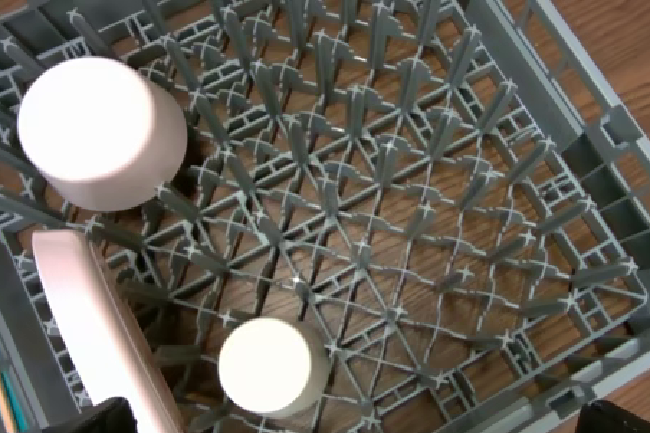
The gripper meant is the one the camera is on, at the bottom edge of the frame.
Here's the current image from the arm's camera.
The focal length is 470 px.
TCP to the grey dish rack near column 342, row 171 along tool axis: 33cm
L/R of the grey dish rack near column 342, row 171 w.r.t. gripper: Left
